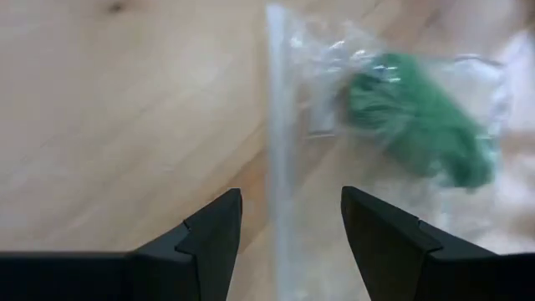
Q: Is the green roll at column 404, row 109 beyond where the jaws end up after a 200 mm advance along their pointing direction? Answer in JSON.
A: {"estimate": false}
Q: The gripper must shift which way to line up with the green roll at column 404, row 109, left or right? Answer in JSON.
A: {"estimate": "right"}
